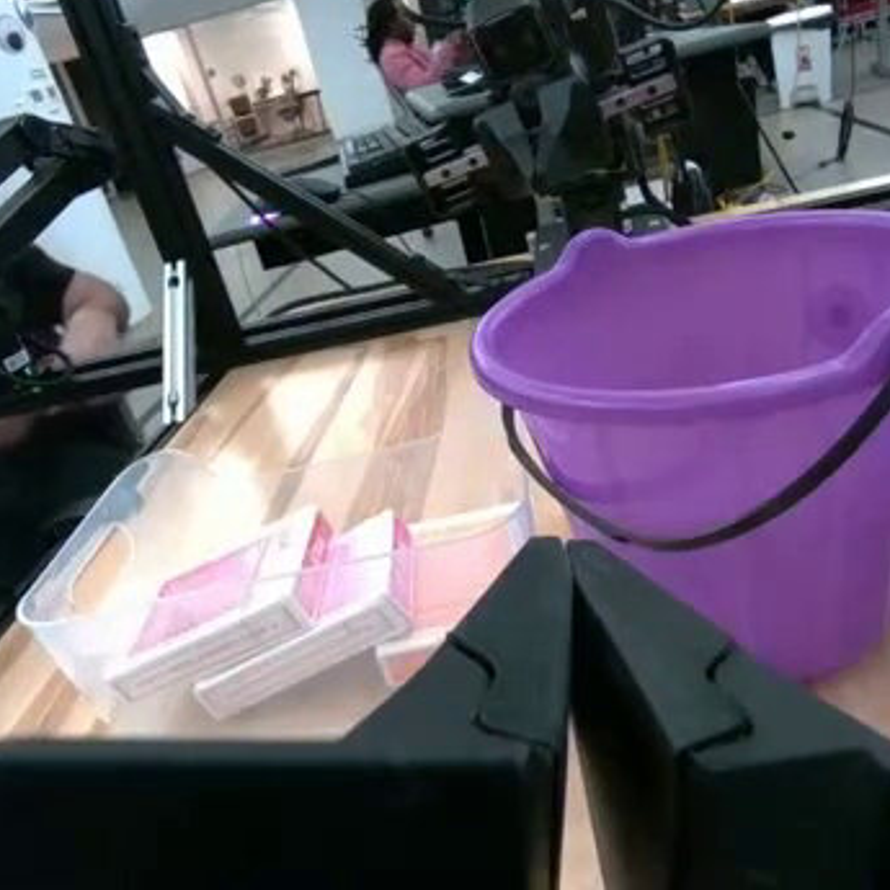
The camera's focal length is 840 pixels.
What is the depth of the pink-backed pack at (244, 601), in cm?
32.5
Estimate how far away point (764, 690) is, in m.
0.066
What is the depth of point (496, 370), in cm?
25.8
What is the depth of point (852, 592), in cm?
26.8
